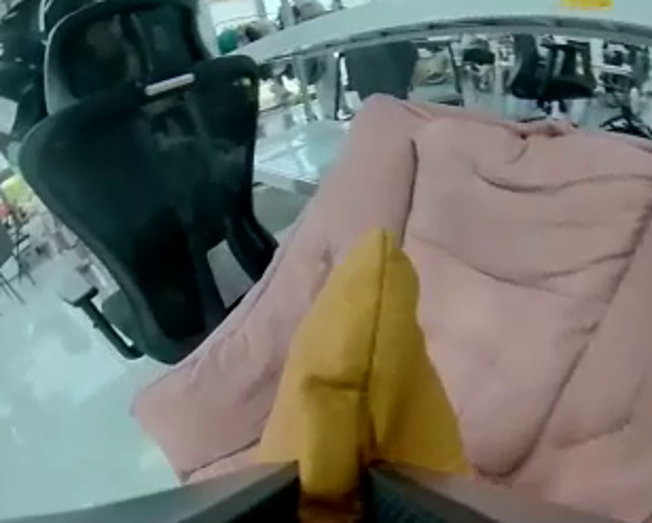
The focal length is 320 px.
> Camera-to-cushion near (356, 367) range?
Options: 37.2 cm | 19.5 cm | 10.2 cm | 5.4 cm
10.2 cm
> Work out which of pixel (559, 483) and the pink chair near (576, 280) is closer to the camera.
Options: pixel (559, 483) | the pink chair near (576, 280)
pixel (559, 483)
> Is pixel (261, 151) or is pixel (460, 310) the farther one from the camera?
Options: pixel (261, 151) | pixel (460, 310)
pixel (261, 151)
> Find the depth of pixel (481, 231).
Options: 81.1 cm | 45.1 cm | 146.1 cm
45.1 cm
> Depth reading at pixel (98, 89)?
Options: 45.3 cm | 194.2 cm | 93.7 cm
45.3 cm
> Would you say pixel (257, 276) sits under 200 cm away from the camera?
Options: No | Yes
Yes
